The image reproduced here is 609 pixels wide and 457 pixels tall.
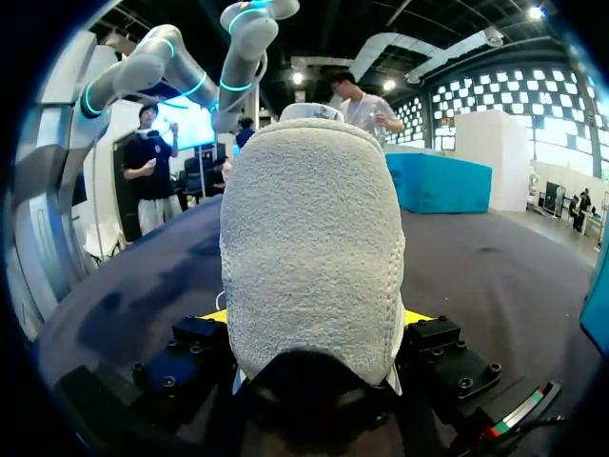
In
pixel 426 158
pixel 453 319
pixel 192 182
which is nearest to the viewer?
pixel 453 319

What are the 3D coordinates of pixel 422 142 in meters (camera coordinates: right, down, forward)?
(3.309, -2.878, 5.208)

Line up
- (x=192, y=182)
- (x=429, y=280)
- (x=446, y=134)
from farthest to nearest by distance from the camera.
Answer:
1. (x=446, y=134)
2. (x=192, y=182)
3. (x=429, y=280)

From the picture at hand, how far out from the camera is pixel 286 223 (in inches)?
2.45

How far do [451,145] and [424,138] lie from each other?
1.028 m

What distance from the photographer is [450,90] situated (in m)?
3.646

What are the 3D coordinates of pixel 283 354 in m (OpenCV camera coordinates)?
(-0.011, 0.038, 0.054)

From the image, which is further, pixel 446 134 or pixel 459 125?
pixel 446 134

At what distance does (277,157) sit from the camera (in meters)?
0.063

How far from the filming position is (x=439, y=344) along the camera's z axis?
0.208ft

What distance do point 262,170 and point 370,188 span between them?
3.7cm

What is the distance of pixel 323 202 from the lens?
6.3 centimetres

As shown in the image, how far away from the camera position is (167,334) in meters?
0.112

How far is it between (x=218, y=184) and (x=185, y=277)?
3879mm

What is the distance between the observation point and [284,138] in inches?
2.52

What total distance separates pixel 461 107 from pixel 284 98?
5458 mm

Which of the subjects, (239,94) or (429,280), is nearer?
(429,280)

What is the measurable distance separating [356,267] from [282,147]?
0.047 meters

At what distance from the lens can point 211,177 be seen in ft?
10.831

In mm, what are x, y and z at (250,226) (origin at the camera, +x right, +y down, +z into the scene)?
(-22, -3, 64)

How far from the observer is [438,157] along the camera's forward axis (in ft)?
1.214

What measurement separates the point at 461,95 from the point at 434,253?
20.405ft

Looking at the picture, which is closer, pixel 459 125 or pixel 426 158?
pixel 426 158
